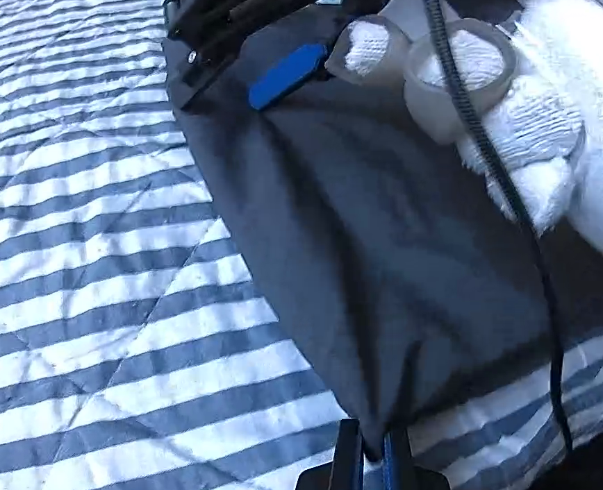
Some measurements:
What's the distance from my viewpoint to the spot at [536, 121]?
10.8 cm
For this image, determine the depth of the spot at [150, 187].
21.6 cm
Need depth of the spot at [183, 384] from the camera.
15.7 cm
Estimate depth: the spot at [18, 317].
15.9 cm
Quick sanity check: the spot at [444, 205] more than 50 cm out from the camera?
No
